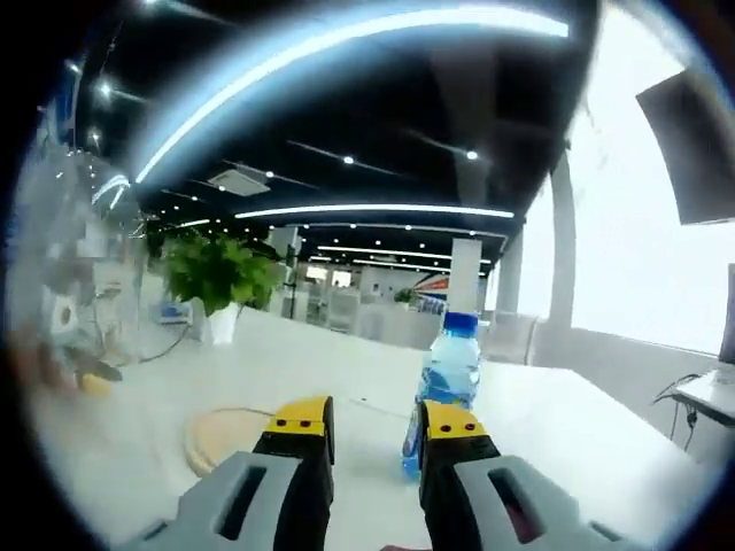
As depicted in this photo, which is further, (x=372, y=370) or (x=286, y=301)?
(x=286, y=301)

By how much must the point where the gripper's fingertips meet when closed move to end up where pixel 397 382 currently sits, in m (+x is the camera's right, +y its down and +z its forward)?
(0.042, 0.204, 0.455)

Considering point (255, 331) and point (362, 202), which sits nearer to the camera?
point (255, 331)

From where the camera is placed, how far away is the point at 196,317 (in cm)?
55.8

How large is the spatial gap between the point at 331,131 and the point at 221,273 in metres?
2.691

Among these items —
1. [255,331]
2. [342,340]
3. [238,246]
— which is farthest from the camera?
[342,340]

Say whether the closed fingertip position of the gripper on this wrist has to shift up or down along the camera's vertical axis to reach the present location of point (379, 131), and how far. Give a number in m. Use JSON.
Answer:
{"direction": "up", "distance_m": 1.826}

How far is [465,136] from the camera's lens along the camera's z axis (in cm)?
233.0

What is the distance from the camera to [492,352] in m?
1.854

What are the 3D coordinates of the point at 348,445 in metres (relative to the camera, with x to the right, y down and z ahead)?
(-0.040, 0.232, 0.285)

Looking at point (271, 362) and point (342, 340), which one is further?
point (342, 340)

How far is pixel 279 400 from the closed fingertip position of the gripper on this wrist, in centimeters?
35.5

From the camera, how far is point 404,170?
124.17 inches

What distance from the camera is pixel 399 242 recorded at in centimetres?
503.1

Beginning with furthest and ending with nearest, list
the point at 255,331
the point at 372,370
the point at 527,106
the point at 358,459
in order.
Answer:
the point at 527,106
the point at 255,331
the point at 372,370
the point at 358,459

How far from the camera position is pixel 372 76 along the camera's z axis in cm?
168.8

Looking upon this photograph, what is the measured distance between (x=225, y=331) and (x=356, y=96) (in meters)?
2.478

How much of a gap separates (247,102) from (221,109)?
0.399 metres

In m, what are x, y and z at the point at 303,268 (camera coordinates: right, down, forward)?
(-1.504, -0.278, 4.844)

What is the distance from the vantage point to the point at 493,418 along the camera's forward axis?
1.283 feet

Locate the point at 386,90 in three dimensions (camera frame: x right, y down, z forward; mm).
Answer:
(94, -1898, 1858)

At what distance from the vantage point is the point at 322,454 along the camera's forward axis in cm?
6.2

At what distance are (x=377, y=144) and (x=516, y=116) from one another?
172.5cm

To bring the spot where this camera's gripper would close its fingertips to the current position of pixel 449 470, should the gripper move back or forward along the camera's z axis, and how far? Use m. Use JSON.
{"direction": "back", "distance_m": 0.073}

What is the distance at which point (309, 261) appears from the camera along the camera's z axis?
15.954 feet

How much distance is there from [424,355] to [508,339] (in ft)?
4.353

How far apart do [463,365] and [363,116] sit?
9.212 ft
